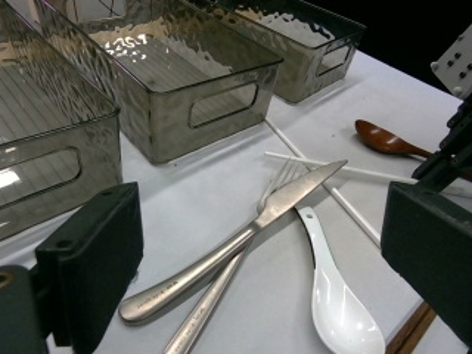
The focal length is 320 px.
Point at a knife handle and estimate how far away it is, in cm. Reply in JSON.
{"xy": [142, 306], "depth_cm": 20.1}
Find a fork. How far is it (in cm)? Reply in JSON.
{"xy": [201, 310], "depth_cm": 20.6}
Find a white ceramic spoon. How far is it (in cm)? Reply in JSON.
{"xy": [347, 328], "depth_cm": 20.1}
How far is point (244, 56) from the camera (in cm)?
36.0
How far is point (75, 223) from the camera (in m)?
0.07
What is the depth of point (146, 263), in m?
0.23
